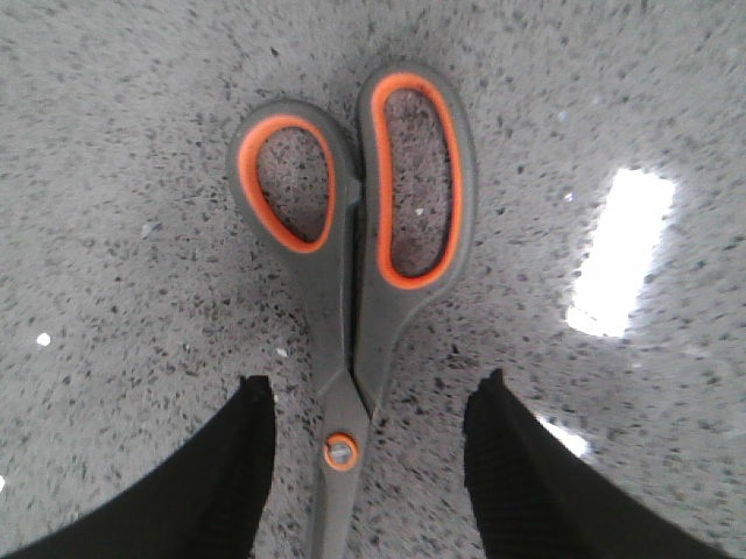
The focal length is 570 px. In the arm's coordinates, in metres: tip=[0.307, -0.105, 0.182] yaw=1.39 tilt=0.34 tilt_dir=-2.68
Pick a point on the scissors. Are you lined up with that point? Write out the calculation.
Scissors: at (358, 313)
Where the gripper would land: (411, 343)
Offset right in the picture ≈ -0.016 m
Offset up in the picture ≈ 0.009 m
Picture right, in the arm's axes = (cos(yaw), sin(yaw)) = (cos(1.39), sin(1.39)) = (0.180, 0.984)
Picture up, in the arm's axes = (-sin(yaw), cos(yaw)) = (-0.984, 0.180)
Move = offset right × picture right + offset up × picture up = -0.016 × (0.180, 0.984) + 0.009 × (-0.984, 0.180) = (-0.012, -0.014) m
Goal = tip + move = (0.307, -0.105) + (-0.012, -0.014) = (0.295, -0.119) m
Distance to move = √((-0.012)² + (-0.014)²) = 0.018 m
Lined up (within 0.02 m)? 0.018 < 0.02, so yes
